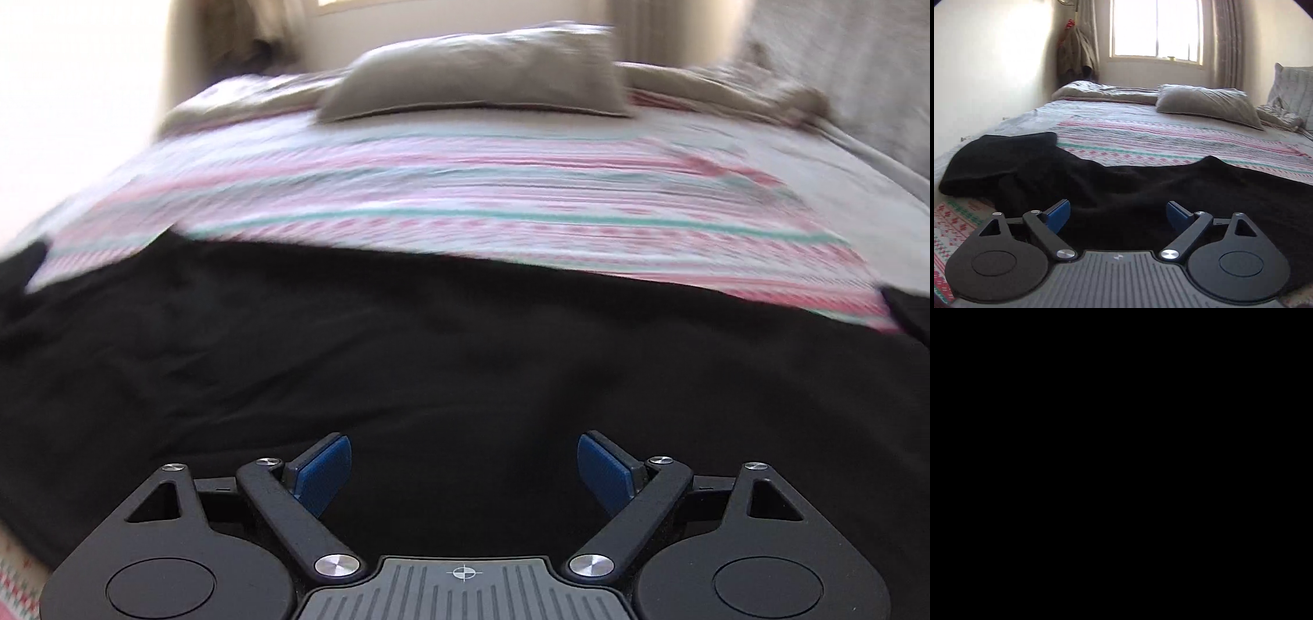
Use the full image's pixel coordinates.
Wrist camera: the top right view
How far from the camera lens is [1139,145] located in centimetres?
48.5

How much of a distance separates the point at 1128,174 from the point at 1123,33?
103.56 inches

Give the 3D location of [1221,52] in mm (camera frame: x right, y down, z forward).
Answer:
(1440, -1556, 1833)

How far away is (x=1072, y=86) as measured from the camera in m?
1.25

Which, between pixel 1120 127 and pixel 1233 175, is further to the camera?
pixel 1120 127

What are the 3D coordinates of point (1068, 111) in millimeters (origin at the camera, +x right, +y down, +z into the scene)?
(-260, -260, 850)

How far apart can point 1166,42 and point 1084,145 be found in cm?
242.8

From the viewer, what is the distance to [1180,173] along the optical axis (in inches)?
12.92

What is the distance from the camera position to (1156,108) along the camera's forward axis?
0.91m

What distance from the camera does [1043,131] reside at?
592 millimetres

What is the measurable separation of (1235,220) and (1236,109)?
96.4cm

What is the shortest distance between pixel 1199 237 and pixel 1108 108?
0.93m

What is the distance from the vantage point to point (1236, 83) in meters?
1.94

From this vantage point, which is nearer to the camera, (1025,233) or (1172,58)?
(1025,233)

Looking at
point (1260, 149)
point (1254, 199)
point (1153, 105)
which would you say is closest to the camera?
point (1254, 199)

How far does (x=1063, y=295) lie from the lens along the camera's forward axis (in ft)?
0.13

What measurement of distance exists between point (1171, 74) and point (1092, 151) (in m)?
2.26

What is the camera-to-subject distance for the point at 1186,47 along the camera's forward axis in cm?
201.4

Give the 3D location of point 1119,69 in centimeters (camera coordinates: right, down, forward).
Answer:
(0.1, -134.2, 228.8)

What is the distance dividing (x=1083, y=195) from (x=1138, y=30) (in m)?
2.69

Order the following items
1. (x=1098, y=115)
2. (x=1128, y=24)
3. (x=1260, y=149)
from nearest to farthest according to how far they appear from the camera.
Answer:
(x=1260, y=149) < (x=1098, y=115) < (x=1128, y=24)

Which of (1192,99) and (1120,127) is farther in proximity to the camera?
(1192,99)

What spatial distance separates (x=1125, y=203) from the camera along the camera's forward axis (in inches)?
9.82
